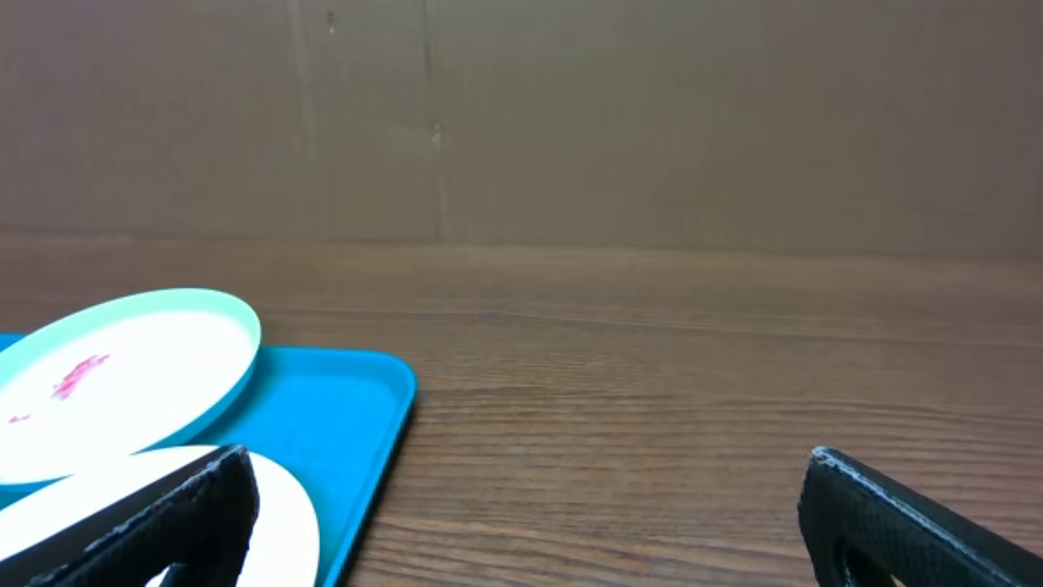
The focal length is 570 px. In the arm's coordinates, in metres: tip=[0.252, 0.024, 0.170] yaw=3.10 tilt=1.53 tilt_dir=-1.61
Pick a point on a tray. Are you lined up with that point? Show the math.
Tray: pixel (316, 413)
Spot straight below the gripper: below the image
Offset right in the image ≈ -0.144 m
Offset up in the image ≈ 0.226 m
Image right, in the arm's axes = (cos(yaw), sin(yaw)) = (cos(3.10), sin(3.10)) = (-0.999, 0.042)
Image up, in the arm's axes = (-sin(yaw), cos(yaw)) = (-0.042, -0.999)
Move = offset right × image right + offset up × image up = -0.144 × (-0.999, 0.042) + 0.226 × (-0.042, -0.999) = (0.134, -0.232) m
Goal = tip + move = (0.252, 0.024) + (0.134, -0.232) = (0.386, -0.208) m
Length of the move = √(0.134² + (-0.232)²) = 0.268 m
Lined up (within 0.02 m)? 0.268 ≥ 0.02, so no
